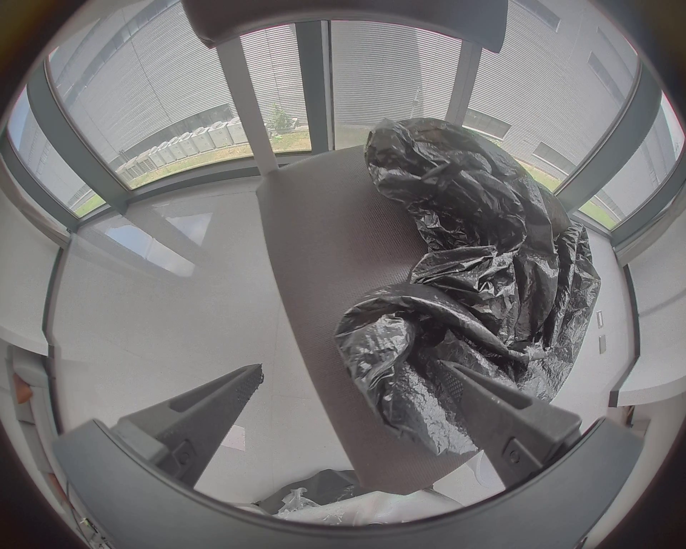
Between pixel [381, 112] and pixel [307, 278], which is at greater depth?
pixel [381, 112]
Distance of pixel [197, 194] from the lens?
28.3 in
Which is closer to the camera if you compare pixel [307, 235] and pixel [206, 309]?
pixel [307, 235]
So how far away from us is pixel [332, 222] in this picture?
6.9 in
